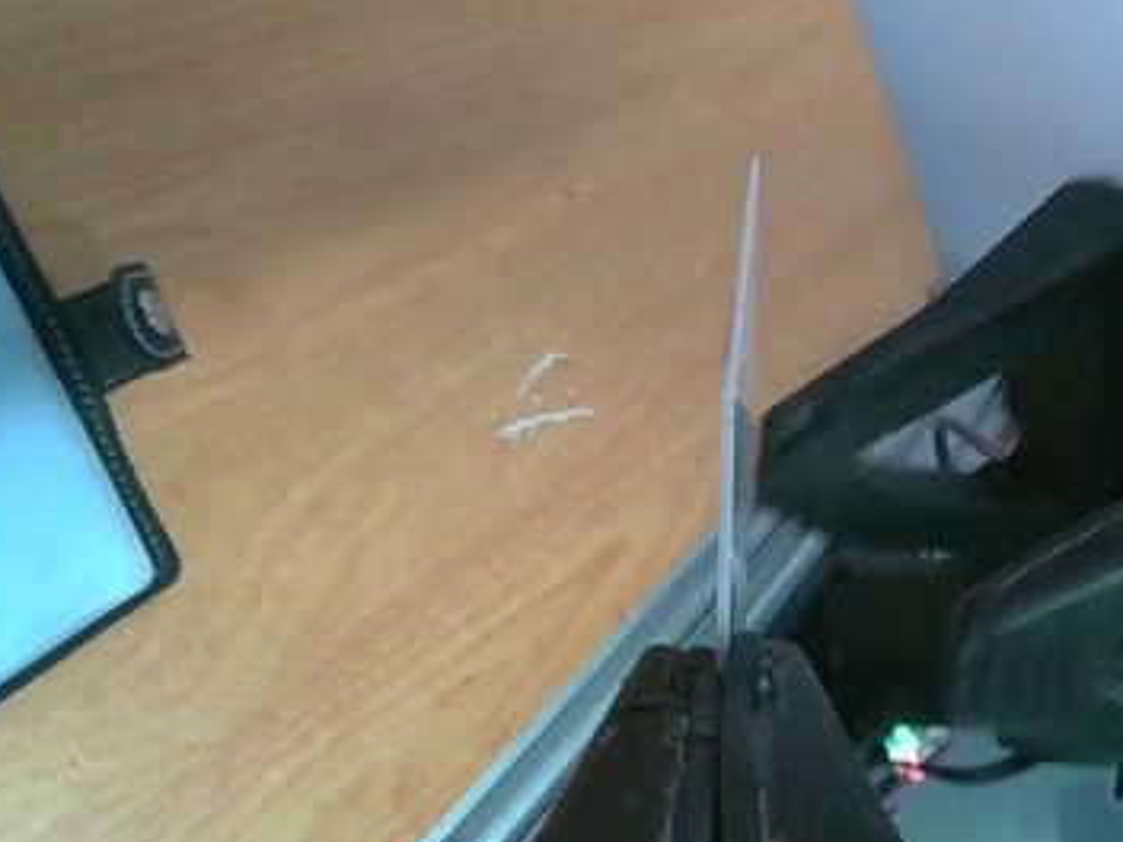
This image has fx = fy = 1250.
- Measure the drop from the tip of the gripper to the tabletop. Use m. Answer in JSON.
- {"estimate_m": 0.191}
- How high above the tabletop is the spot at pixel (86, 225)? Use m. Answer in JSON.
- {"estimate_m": 0.000}
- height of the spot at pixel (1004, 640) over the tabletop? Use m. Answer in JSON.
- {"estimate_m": 0.199}
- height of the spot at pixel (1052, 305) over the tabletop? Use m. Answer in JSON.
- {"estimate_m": 0.195}
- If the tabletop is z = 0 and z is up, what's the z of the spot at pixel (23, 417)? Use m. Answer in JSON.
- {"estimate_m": 0.016}
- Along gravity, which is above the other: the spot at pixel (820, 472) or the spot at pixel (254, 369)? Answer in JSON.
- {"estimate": "spot at pixel (820, 472)"}
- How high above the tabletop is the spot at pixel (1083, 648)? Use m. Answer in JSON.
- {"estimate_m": 0.204}
